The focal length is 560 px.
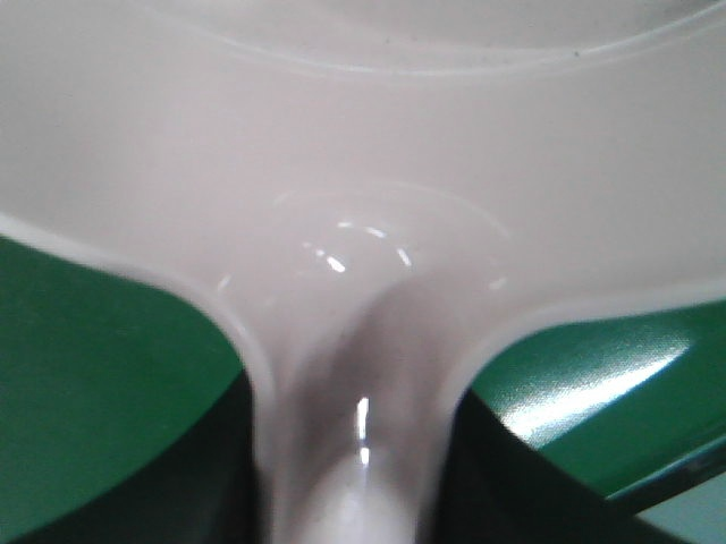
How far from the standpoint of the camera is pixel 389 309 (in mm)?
111

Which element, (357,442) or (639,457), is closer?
(357,442)

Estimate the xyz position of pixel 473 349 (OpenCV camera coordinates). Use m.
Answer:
(0.031, 0.024, 0.135)

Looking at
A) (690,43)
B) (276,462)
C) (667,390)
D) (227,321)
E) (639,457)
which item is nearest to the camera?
(276,462)

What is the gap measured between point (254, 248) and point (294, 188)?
17 mm

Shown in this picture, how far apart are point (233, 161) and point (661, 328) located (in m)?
0.14

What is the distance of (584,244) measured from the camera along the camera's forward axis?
11.8 cm

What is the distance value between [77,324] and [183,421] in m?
0.06

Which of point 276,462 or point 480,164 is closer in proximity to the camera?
point 276,462

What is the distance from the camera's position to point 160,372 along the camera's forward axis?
0.682 ft

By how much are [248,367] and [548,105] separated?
9.1 centimetres

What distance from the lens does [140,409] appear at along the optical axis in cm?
22.3

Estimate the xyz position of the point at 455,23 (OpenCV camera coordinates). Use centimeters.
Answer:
(2.4, -5.0, 12.4)

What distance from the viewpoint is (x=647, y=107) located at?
123 mm

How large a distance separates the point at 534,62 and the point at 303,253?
68 mm

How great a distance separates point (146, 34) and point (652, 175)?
0.11 meters

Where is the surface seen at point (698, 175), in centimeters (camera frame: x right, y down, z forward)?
(7.1, -1.5, 11.5)

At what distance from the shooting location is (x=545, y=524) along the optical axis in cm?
6.0

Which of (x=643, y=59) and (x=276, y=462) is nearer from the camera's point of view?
(x=276, y=462)

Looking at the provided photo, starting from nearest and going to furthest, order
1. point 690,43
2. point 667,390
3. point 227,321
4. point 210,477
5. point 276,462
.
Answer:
point 210,477, point 276,462, point 690,43, point 227,321, point 667,390

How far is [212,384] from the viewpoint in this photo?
208 millimetres

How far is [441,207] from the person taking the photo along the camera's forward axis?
0.440 feet

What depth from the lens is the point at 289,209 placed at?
129 mm
